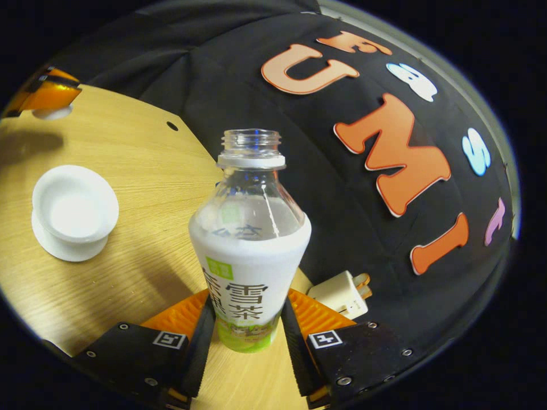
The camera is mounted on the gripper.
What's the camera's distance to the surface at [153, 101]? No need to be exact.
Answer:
0.50 metres
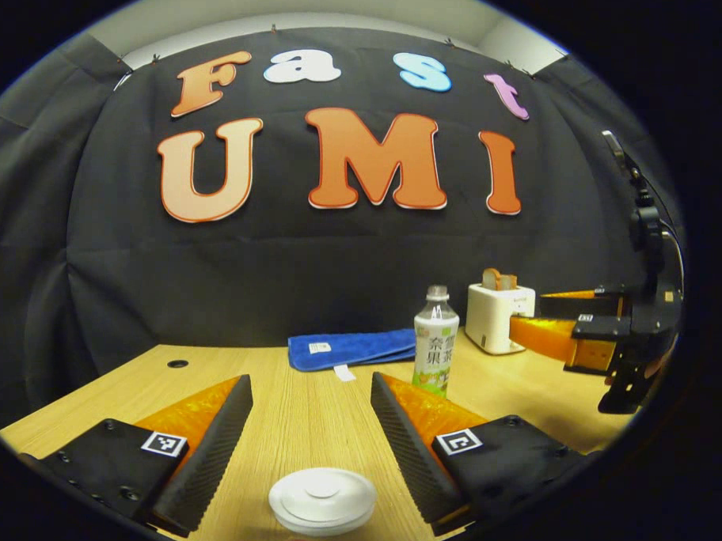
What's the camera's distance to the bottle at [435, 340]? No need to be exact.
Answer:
0.29 metres
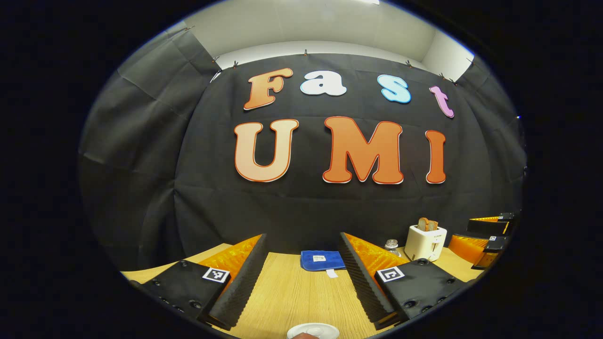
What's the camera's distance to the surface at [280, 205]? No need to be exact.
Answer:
0.61 metres
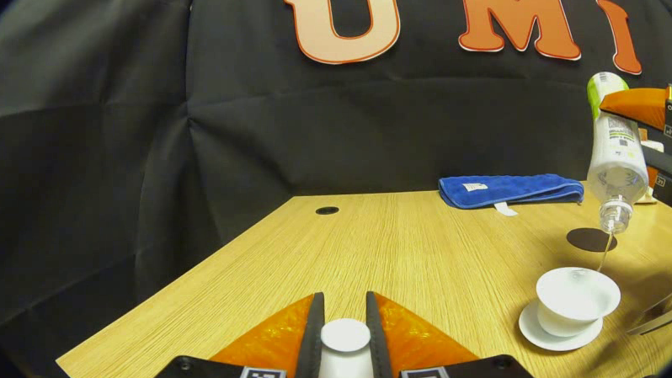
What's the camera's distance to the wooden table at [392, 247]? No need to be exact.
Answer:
0.42 metres
